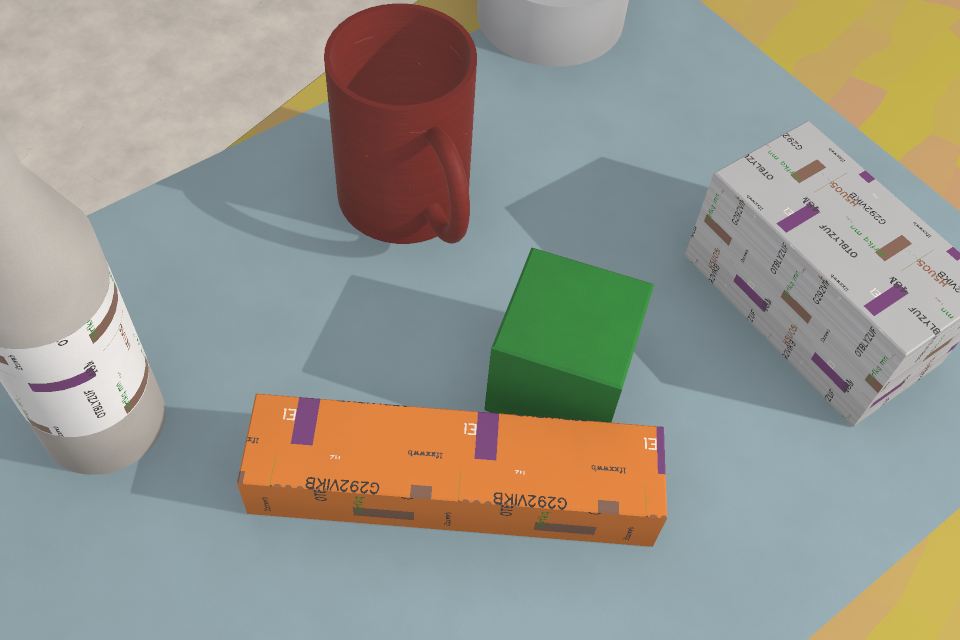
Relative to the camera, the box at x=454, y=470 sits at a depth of 18.8 inches.
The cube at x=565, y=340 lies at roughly 19.2 inches from the camera.
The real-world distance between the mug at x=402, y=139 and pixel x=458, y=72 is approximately 2.5 inches.
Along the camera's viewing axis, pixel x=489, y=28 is 26.8 inches out.
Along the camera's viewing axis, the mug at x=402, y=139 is 20.5 inches out.
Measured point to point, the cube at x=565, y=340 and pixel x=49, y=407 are 9.0 inches apart.
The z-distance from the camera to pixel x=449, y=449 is 19.0 inches.
